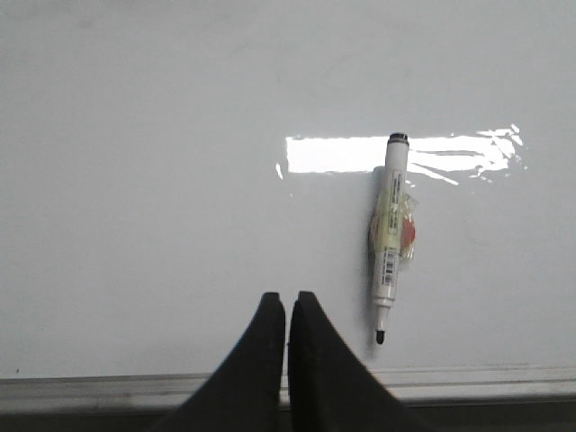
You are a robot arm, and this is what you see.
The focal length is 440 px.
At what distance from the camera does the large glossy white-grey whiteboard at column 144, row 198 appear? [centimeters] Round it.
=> around 31 cm
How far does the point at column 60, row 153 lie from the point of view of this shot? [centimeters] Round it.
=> around 31 cm
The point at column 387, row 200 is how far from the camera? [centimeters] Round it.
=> around 29 cm
